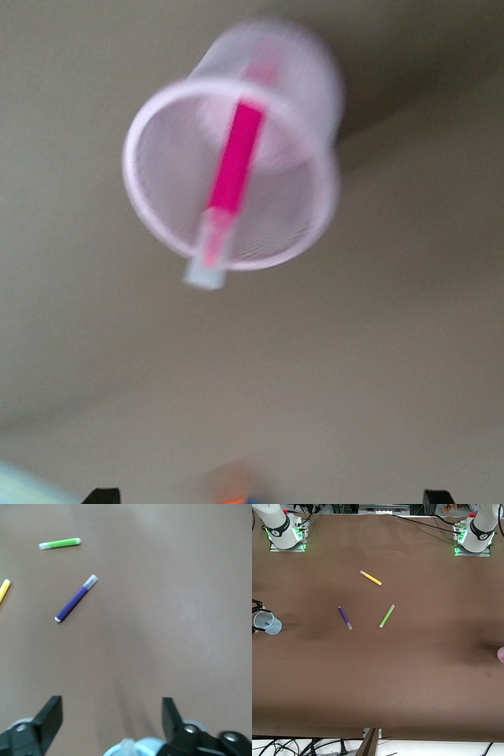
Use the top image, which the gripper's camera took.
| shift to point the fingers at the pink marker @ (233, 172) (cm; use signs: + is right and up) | (-2.5, 12.0) |
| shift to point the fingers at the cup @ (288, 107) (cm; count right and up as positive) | (0.3, 13.8) |
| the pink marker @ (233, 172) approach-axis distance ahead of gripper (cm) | 9.3 |
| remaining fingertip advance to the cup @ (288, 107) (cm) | 4.8 |
